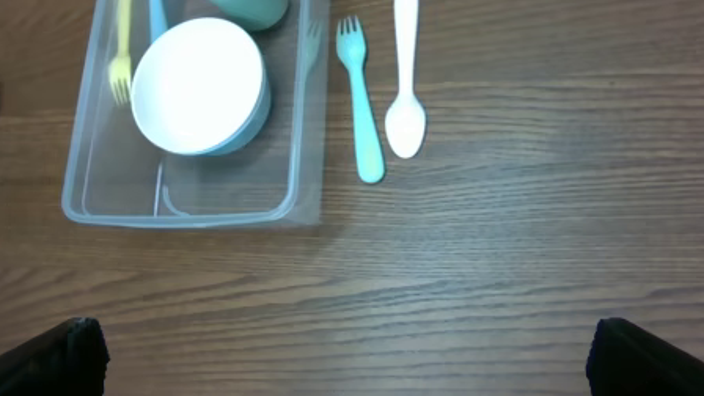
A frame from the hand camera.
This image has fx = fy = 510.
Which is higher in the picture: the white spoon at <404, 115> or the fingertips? the white spoon at <404, 115>
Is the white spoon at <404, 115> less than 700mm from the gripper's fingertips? yes
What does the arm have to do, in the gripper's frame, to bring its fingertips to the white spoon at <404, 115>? right 52mm / down 71mm / forward 332mm
